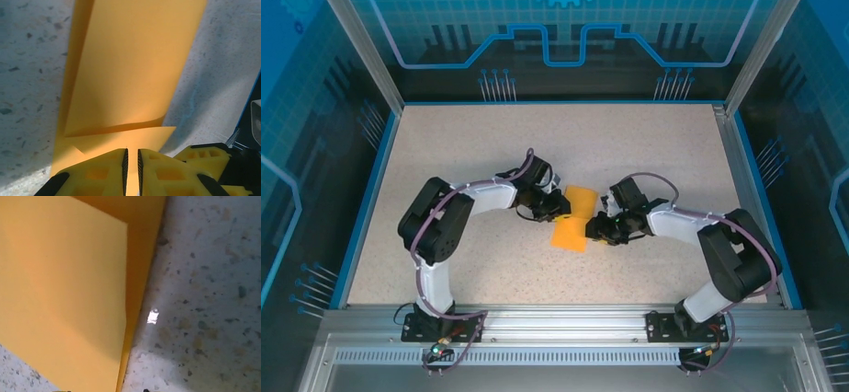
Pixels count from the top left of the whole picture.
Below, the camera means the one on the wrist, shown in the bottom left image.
Is the spot at <186, 345> set back farther from the camera than the spot at <103, 386>? -> Nope
Depth of the spot at <142, 373> from the viewer? -> 11.0 cm
distance camera the spot at <179, 381> -> 10.2 cm
I need to know which of the spot at <97, 330> and the spot at <199, 350> is farther from the camera. -> The spot at <97, 330>
What's the as-the-crow-flies distance from the spot at <97, 330> to the paper at <59, 288>? -> 2.5 cm
distance camera the paper at <59, 288> -> 12.0 cm
